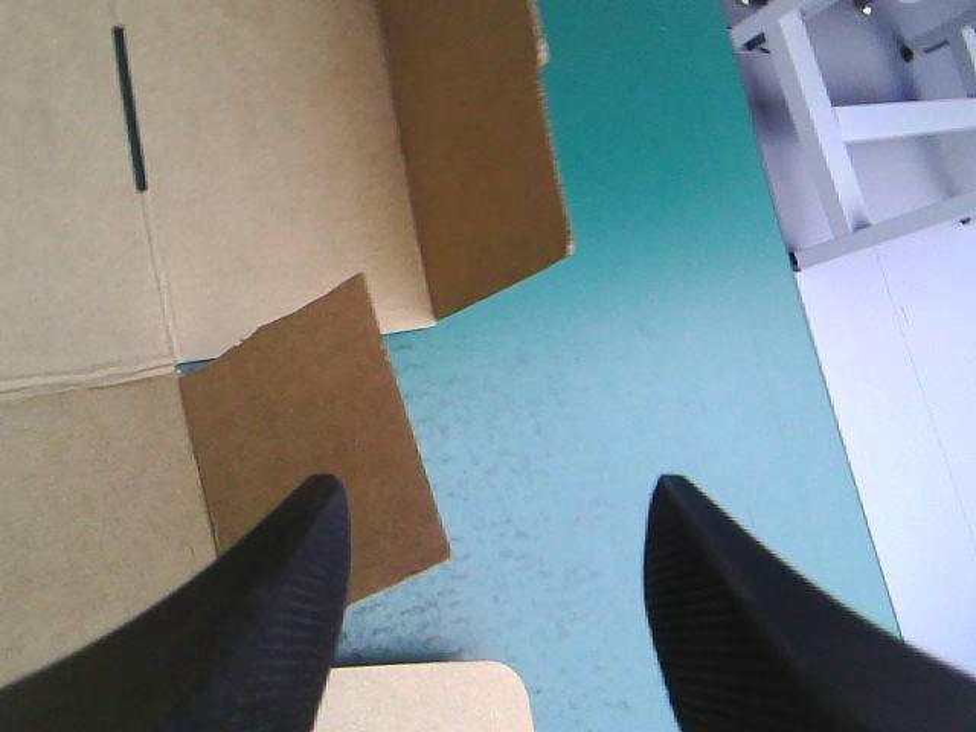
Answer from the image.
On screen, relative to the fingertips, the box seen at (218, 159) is higher.
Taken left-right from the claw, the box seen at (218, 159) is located 99 mm left.
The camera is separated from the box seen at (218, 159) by 275 mm.
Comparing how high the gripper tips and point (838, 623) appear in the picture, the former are higher.
